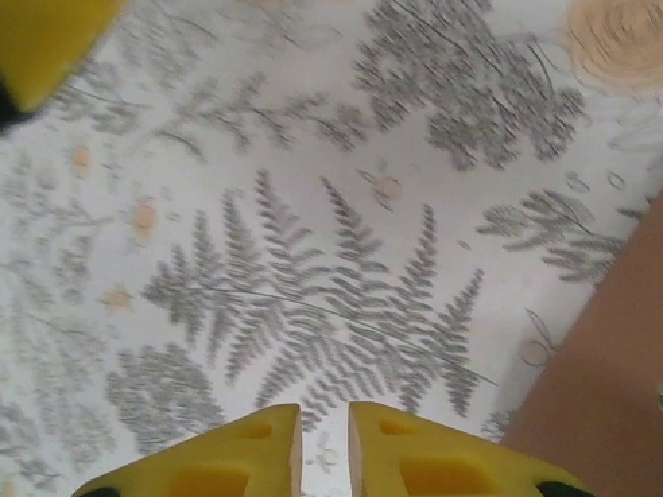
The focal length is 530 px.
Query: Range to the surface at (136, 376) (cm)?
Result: 25.5 centimetres.
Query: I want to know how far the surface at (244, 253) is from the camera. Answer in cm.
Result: 22.3 centimetres.
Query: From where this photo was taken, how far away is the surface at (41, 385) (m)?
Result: 0.292 metres.
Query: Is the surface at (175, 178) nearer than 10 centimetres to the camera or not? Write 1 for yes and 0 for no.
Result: 0
